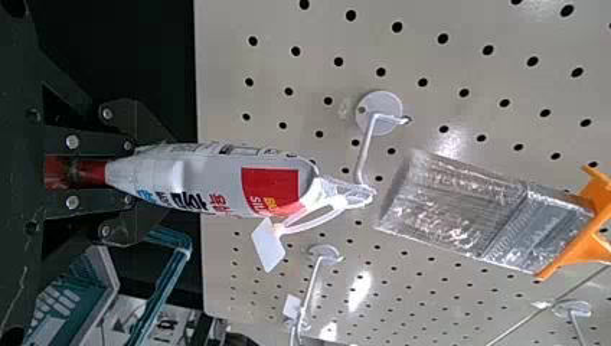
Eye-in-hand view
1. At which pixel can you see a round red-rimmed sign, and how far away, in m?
I don't see a round red-rimmed sign.
2. Straight-line distance, pixel <124, 67> to the white-and-red tube at <216, 180>, in m? Reply in plain English.
Pixel <124, 67> and the white-and-red tube at <216, 180> sit about 0.206 m from each other.
3. does pixel <340, 87> sit closer to the lens than pixel <225, 245> does
Yes.
4. Would you say the white peg hook at <381, 104> is behind pixel <110, 143>, depth-wise, from the camera's view?
Yes.
5. Which has the larger depth value, pixel <543, 170> or pixel <226, 179>? Reply in plain English.
For pixel <543, 170> versus pixel <226, 179>, the deeper object is pixel <543, 170>.
